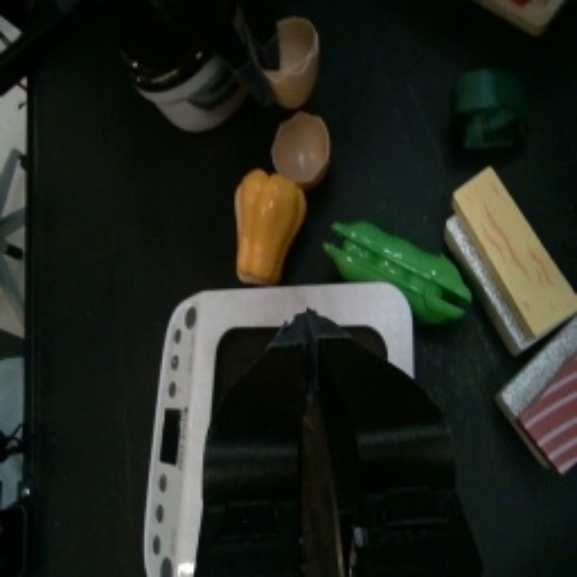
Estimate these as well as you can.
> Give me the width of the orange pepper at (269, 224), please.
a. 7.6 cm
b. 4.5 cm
b. 4.5 cm
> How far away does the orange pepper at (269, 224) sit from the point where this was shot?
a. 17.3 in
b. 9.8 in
b. 9.8 in
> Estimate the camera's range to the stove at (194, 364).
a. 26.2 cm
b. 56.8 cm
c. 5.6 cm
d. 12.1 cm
a. 26.2 cm
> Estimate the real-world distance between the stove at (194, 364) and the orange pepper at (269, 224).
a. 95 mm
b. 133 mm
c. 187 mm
a. 95 mm
